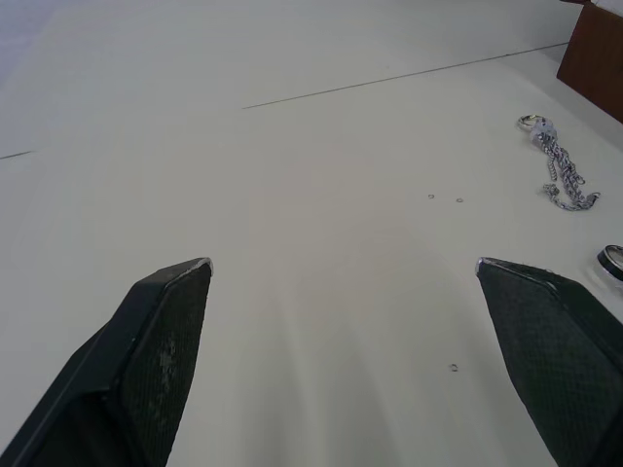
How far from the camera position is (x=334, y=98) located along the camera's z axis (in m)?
0.297

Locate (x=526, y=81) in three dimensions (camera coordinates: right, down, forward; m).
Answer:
(0.163, -0.115, 0.287)

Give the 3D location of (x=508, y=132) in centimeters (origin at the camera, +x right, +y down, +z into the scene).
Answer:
(12.8, -6.5, 24.6)

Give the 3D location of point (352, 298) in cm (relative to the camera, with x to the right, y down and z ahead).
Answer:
(1.9, 2.9, 17.1)

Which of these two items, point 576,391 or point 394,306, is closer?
point 576,391

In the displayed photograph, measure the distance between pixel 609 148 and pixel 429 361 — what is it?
184 millimetres

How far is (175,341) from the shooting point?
0.244 feet

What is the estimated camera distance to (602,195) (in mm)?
201

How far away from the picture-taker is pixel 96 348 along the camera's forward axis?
60 mm

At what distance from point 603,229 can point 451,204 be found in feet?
0.237

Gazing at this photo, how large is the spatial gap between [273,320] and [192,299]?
8.6 centimetres

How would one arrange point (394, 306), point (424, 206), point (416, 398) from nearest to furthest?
1. point (416, 398)
2. point (394, 306)
3. point (424, 206)

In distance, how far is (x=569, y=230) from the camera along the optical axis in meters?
0.187

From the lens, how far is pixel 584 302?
6.7 cm

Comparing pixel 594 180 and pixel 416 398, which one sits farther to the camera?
pixel 594 180

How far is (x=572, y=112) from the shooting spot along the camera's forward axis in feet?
0.837

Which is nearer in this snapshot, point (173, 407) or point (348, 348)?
point (173, 407)

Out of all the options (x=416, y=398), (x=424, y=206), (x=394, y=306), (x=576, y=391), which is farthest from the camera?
(x=424, y=206)

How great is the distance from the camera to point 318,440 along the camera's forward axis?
0.439ft

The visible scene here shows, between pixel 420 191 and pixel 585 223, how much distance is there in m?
0.082

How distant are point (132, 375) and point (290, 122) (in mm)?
245

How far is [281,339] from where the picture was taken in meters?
0.161
